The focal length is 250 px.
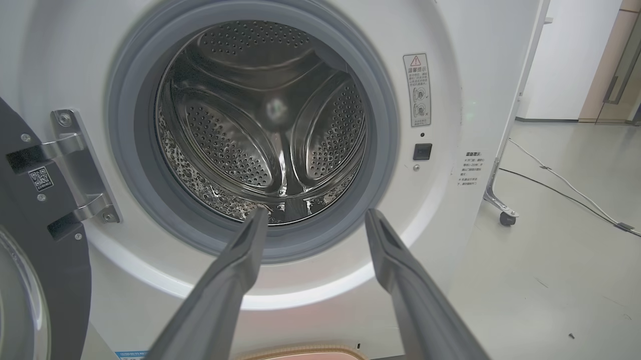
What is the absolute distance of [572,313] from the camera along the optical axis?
0.61 m

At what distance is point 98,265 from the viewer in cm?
31.6

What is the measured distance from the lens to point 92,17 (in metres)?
0.20

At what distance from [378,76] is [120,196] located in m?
0.33

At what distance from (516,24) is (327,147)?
452 millimetres

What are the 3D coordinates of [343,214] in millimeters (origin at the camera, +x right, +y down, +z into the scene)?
(32, 33, 348)

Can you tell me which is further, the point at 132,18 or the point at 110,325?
the point at 110,325

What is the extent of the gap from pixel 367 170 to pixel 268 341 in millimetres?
328

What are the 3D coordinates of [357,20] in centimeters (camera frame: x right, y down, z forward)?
(3.6, -16.4, 23.0)

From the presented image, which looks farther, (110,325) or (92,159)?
(110,325)

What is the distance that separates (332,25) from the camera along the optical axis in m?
0.24

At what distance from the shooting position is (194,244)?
0.33 m

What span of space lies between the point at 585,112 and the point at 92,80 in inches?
156.71

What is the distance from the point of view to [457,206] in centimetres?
33.1

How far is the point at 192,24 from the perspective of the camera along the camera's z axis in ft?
0.72

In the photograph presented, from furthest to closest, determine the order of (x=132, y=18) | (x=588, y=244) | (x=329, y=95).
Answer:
(x=588, y=244) → (x=329, y=95) → (x=132, y=18)

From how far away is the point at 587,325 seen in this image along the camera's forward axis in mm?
570
